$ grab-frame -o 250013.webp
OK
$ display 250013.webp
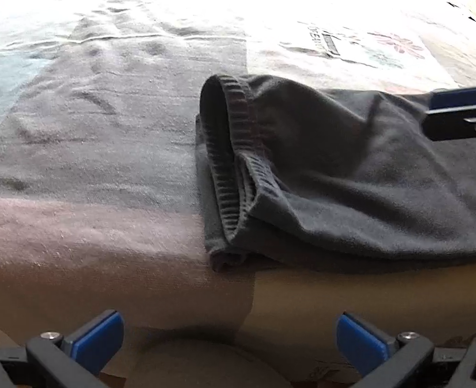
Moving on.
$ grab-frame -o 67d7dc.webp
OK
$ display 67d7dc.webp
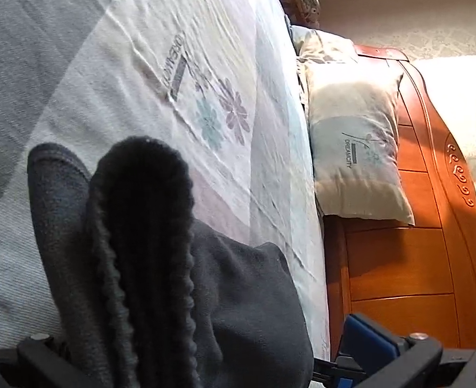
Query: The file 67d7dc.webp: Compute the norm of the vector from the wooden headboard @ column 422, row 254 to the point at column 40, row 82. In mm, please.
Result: 1278 millimetres
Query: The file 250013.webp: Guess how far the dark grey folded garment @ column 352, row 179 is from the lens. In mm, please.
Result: 251 millimetres
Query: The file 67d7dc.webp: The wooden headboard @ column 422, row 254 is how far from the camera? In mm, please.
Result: 1140 millimetres
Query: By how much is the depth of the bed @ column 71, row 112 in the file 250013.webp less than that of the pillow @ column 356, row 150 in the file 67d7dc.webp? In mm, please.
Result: 858 millimetres
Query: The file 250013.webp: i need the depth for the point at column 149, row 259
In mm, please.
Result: 210 millimetres
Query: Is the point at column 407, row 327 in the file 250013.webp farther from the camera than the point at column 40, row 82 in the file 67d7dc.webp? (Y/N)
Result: Y
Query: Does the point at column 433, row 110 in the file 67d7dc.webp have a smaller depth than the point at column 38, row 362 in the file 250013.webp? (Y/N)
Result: N
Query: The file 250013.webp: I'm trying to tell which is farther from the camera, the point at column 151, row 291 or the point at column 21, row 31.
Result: The point at column 21, row 31
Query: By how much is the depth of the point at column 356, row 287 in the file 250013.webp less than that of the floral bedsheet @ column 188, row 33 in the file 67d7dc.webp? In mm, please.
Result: 190 millimetres
